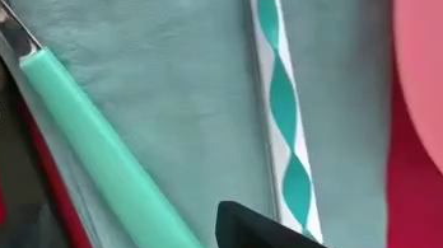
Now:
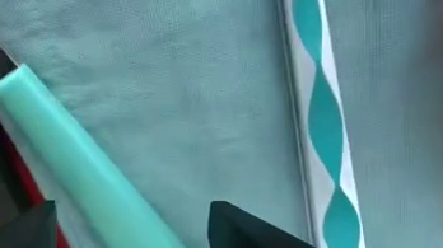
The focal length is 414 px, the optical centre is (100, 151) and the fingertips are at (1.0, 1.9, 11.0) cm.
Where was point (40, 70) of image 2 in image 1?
[59, 52]
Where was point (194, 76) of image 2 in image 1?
[181, 61]
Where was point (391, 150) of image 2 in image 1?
[335, 126]
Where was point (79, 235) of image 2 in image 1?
[83, 192]
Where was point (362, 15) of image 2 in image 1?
[310, 17]
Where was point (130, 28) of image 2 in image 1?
[132, 20]
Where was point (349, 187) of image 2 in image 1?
[302, 154]
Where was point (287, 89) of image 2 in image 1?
[253, 73]
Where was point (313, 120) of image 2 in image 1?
[274, 98]
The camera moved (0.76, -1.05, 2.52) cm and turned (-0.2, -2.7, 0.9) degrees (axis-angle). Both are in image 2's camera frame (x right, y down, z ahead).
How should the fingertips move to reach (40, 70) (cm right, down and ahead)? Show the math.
Match in image 1: (59, 52)
Lens distortion: small
Corrected for the turn = (59, 52) rotated by (0.2, 2.7, -0.9) degrees = (77, 51)
Disparity in x = 77 - 40 = 37 px
Pixels from centre = 77 - 100 = -23 px
Depth = (focal length * move right - pixels from centre * move ahead) / disparity = (414 * 0.76 - (-23) * 2.52) / 37 = (314.64 - (-57.96)) / 37 = 372.6 / 37 = 10.1 cm
Right of the camera = (x - centre x) * depth / focal length = (40 - 100) * 10.1 / 414 = -1.5 cm
Down from the camera = (y - centre y) * depth / focal length = (70 - 151) * 10.1 / 414 = -2.0 cm
From the fingertips = (right, down, depth) - fingertips = (-1.5, -2.0, 10.1) - (1.0, 1.9, 11.0) = (-2.5, -3.9, -0.9) cm
Between the fingers? no
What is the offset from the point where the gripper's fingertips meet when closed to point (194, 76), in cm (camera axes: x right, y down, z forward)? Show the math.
Match in image 1: (181, 61)
Lens distortion: small
Corrected for the turn = (181, 61) rotated by (0.2, 2.7, -0.9) degrees = (200, 57)
Disparity in y = 57 - 76 = -19 px
Pixels from centre = 57 - 151 = -94 px
Depth = (focal length * move down - pixels from centre * move ahead) / disparity = (414 * (-1.05) - (-94) * 2.52) / (-19) = (-434.7 - (-236.88)) / (-19) = -197.82 / (-19) = 10.4 cm
Right of the camera = (x - centre x) * depth / focal length = (194 - 100) * 10.4 / 414 = 2.4 cm
Down from the camera = (y - centre y) * depth / focal length = (76 - 151) * 10.4 / 414 = -1.9 cm
From the fingertips = (right, down, depth) - fingertips = (2.4, -1.9, 10.4) - (1.0, 1.9, 11.0) = (1.4, -3.8, -0.6) cm
Between the fingers? no
